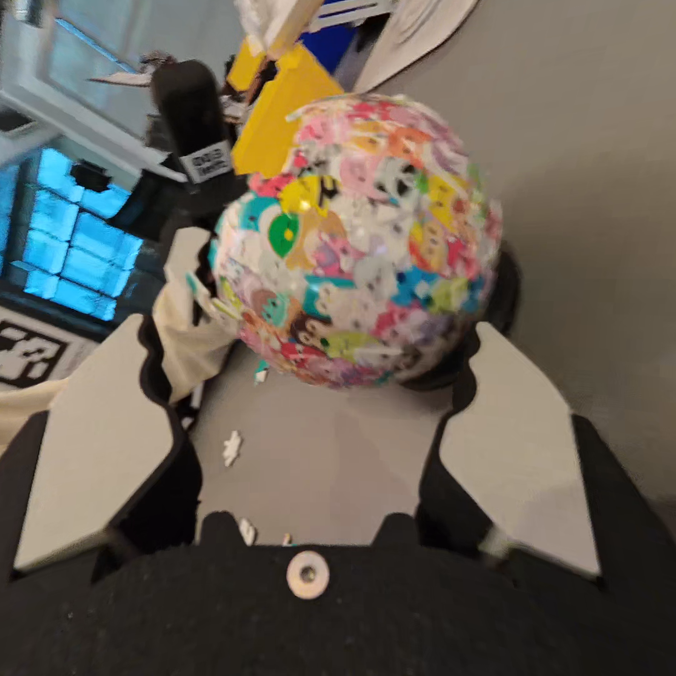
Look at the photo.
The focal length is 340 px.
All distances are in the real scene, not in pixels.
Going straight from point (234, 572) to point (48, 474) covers 4.4 centimeters.
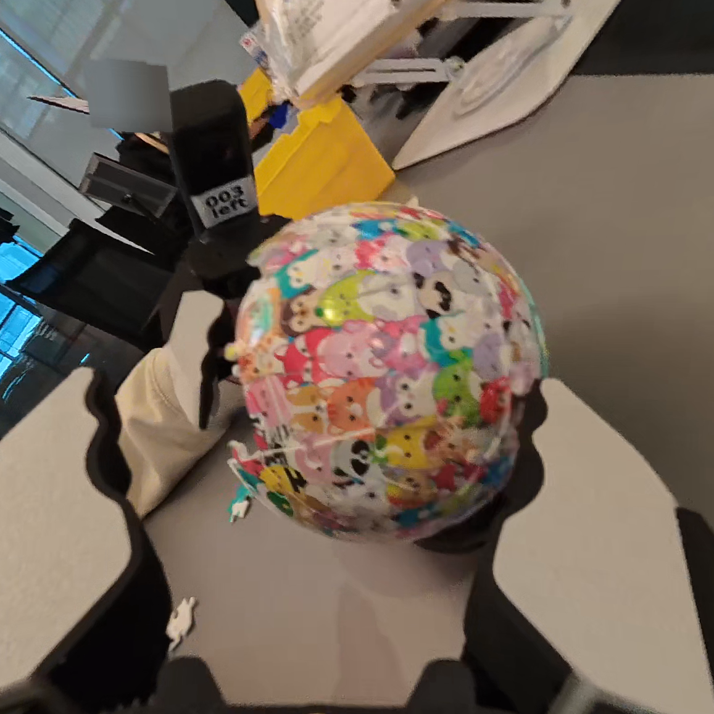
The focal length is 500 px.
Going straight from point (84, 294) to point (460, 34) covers 117.7 centimeters.
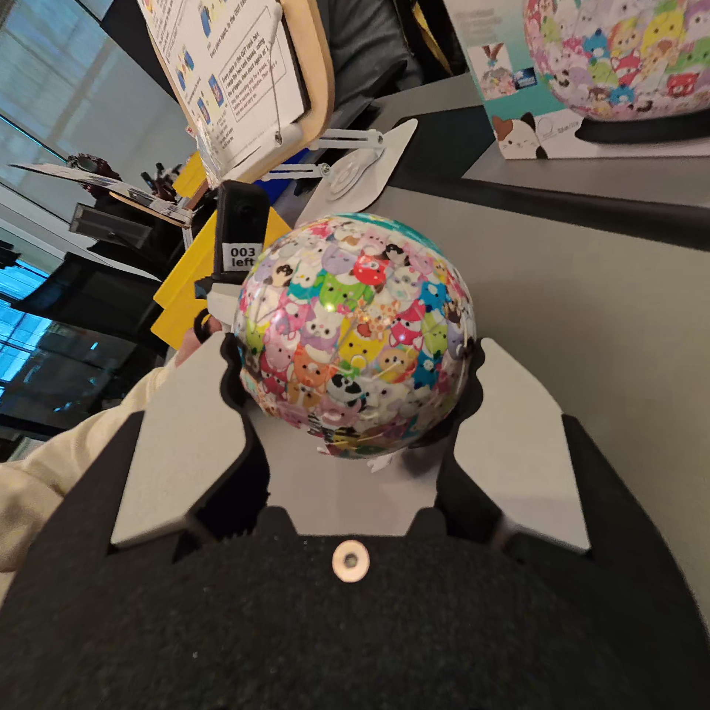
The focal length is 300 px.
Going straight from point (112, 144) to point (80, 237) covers 136.2 centimeters.
